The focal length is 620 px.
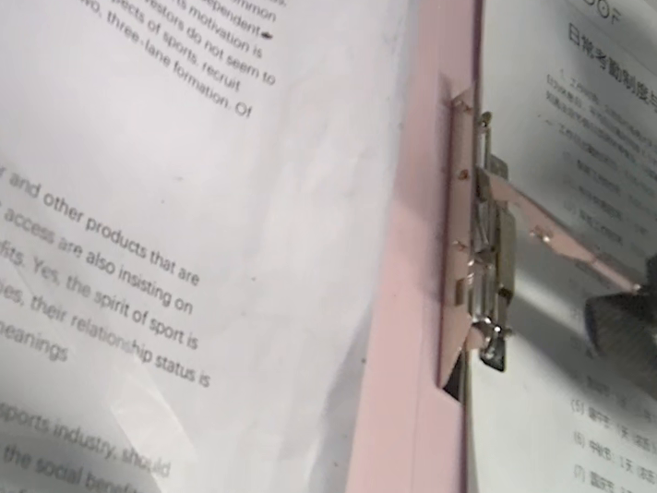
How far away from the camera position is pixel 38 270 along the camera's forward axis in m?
0.11

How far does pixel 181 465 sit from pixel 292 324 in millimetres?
46

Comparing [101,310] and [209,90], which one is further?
[209,90]

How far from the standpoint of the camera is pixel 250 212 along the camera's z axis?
0.15 m

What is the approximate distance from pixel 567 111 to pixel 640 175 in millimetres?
42

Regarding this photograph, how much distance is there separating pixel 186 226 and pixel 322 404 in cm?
5.2

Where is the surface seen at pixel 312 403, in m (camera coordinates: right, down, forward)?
(-0.004, 0.035, 0.152)

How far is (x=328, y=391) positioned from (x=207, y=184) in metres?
0.06

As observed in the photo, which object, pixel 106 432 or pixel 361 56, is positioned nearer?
pixel 106 432

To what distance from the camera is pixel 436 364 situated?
0.19 meters

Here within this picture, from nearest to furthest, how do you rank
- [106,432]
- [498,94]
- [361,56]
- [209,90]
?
[106,432] < [209,90] < [361,56] < [498,94]

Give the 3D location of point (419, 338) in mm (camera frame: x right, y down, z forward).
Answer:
(22, 24, 189)

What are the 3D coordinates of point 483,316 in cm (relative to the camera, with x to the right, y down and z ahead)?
(4.0, 2.0, 20.2)

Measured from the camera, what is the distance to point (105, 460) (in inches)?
4.18

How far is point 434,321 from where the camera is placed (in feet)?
0.64

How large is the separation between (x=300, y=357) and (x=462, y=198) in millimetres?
85

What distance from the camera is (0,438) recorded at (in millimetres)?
92

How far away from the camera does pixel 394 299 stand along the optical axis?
0.19m

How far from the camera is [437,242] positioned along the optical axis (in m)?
0.21

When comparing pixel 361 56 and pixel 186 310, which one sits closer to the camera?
pixel 186 310

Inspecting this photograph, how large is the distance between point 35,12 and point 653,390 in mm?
171

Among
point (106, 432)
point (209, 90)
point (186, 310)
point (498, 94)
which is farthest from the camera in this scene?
point (498, 94)

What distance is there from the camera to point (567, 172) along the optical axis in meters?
0.26
